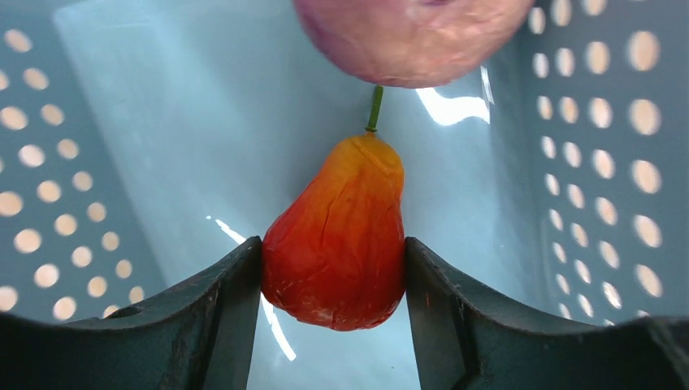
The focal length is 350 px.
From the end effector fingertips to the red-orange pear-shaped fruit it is 28 millimetres.
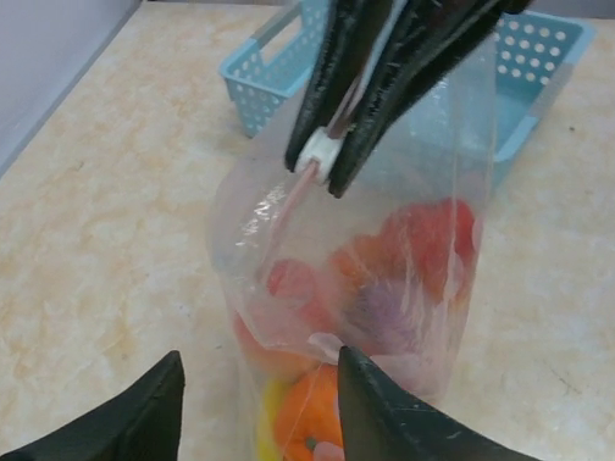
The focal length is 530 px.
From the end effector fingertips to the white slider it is 63 millimetres.
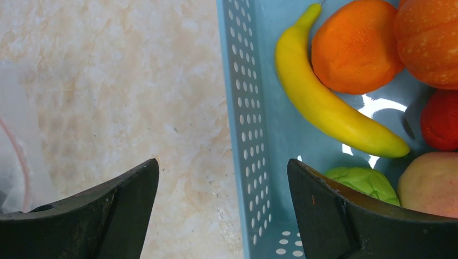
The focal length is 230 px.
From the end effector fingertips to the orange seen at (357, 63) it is 126 millimetres.
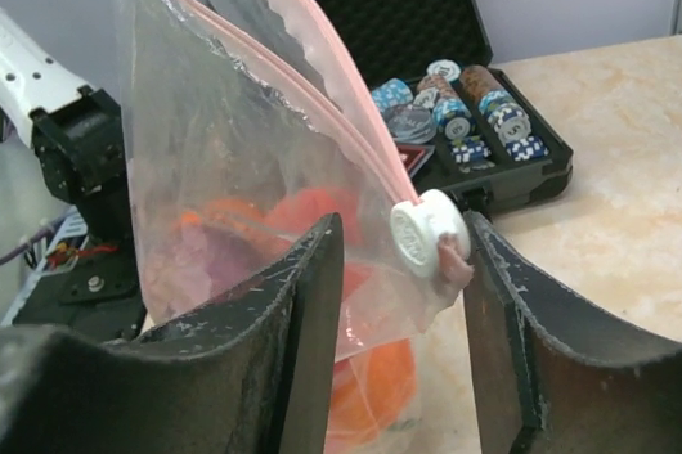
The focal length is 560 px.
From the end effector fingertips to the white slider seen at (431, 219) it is 12 millimetres.
